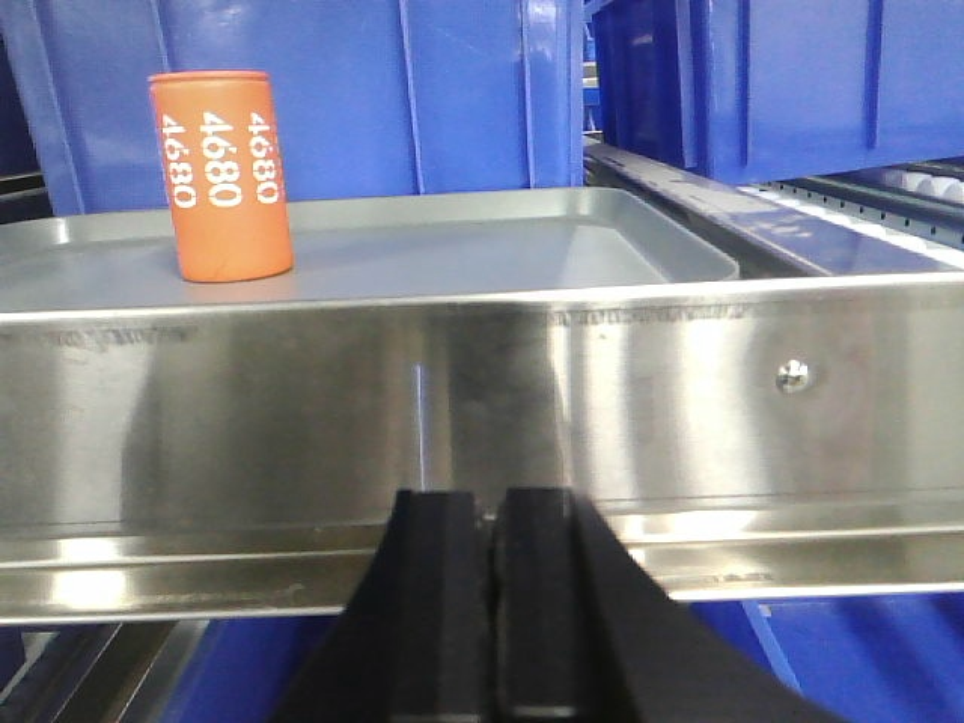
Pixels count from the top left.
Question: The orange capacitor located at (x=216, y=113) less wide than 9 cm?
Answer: yes

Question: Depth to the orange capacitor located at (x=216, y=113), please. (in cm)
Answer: 29.0 cm

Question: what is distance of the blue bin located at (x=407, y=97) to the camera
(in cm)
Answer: 43.8 cm

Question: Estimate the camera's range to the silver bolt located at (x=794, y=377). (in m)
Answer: 0.197 m

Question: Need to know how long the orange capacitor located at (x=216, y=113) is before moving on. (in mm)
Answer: 82 mm

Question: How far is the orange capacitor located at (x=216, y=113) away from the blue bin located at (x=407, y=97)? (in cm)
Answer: 16.8 cm

